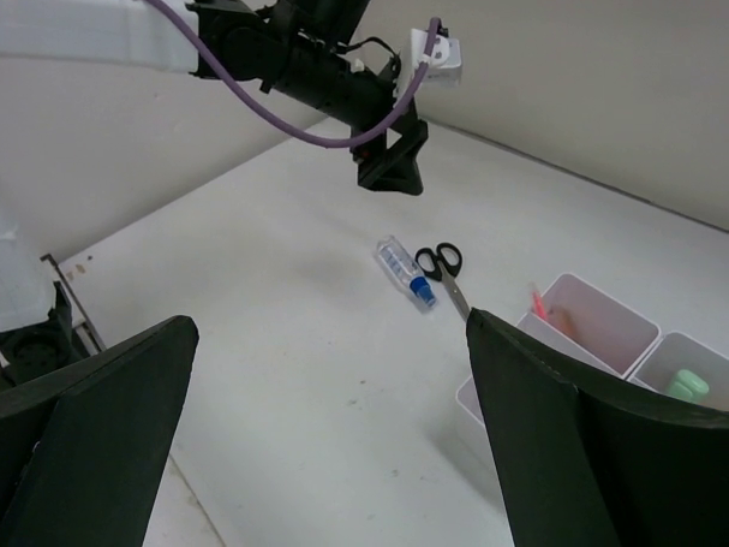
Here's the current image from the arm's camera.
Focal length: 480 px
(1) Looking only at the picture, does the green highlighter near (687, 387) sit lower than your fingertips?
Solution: Yes.
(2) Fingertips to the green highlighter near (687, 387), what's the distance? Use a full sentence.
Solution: The green highlighter near (687, 387) sits 34.8 centimeters from the gripper's fingertips.
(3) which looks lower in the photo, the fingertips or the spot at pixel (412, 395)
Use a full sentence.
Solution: In the photo, the spot at pixel (412, 395) appears lower than the fingertips.
